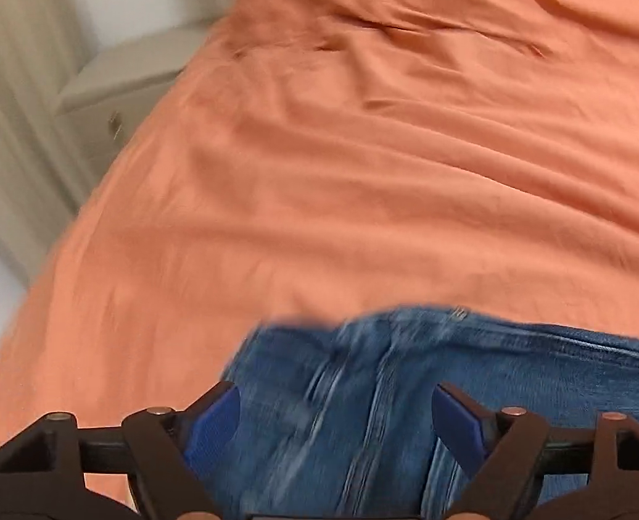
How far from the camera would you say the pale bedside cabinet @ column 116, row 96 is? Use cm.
~93.4 centimetres
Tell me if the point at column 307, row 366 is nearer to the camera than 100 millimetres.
No
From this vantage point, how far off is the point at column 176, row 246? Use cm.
~37.3 centimetres
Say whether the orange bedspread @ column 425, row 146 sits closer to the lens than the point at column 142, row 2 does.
Yes
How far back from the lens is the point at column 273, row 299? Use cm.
~31.9 centimetres
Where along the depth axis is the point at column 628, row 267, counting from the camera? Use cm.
~28.3 centimetres
